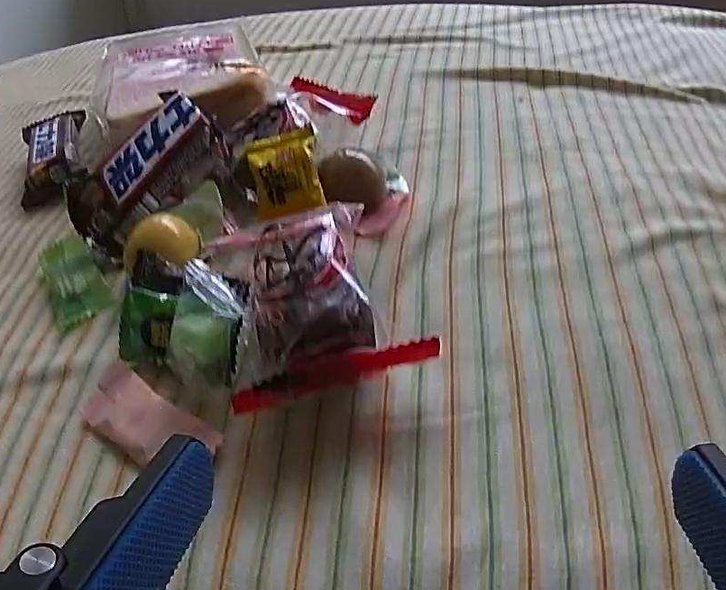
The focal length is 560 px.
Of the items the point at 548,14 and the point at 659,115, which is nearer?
the point at 659,115

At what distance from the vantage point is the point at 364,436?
146 mm

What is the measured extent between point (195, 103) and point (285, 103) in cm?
4.7

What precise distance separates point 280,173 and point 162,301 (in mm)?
66

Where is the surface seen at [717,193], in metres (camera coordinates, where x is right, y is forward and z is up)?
(0.147, 0.196, 0.043)

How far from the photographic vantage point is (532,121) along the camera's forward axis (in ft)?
0.81

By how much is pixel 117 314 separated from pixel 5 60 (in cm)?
60.2

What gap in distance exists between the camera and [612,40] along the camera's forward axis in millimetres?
312

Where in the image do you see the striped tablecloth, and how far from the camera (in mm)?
[616, 276], 173 mm

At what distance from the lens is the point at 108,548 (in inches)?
2.85

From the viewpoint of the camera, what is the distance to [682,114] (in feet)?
0.81

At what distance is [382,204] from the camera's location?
20.9cm

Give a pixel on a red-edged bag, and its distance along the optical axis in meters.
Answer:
(308,303), 0.140 meters

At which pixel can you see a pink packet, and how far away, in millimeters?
(147, 415), 152 millimeters

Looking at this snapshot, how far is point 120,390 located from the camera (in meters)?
0.16

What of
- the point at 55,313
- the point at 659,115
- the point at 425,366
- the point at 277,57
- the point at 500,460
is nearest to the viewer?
the point at 500,460

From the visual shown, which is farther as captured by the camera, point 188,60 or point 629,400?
point 188,60

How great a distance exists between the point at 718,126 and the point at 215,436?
0.904ft

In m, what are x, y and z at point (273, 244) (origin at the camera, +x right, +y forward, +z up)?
(-0.025, 0.153, 0.014)

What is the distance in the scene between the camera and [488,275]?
0.18 m
